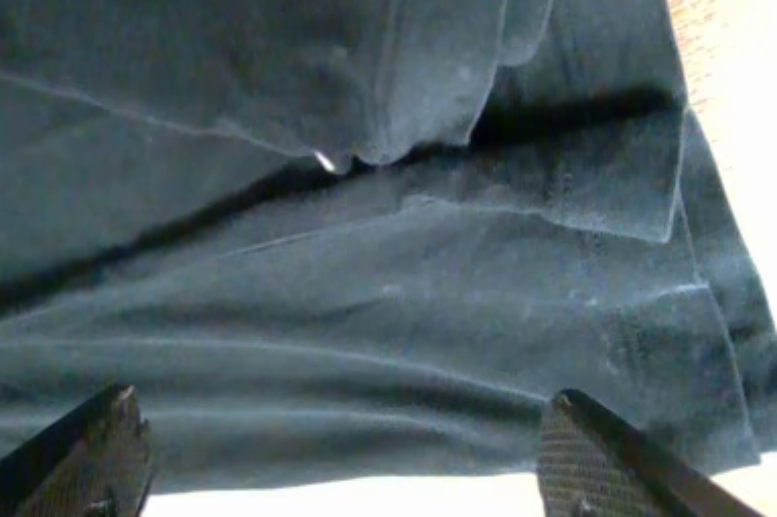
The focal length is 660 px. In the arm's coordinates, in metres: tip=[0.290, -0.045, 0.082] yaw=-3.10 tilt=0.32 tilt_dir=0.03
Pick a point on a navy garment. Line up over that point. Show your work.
Navy garment: pixel (33, 100)
Where the gripper would land: (450, 180)
Offset right in the image ≈ -0.137 m
Offset up in the image ≈ 0.008 m
Image right, in the arm's axes = (cos(yaw), sin(yaw)) = (cos(-3.10), sin(-3.10)) = (-0.999, -0.042)
Image up, in the arm's axes = (-sin(yaw), cos(yaw)) = (0.042, -0.999)
Move = offset right × image right + offset up × image up = -0.137 × (-0.999, -0.042) + 0.008 × (0.042, -0.999) = (0.137, -0.002) m
New position = tip + move = (0.290, -0.045) + (0.137, -0.002) = (0.427, -0.047) m
Length of the move = √(0.137² + (-0.002)²) = 0.137 m
Lined up to begin with (within 0.02 m)? 0.137 ≥ 0.02, so no
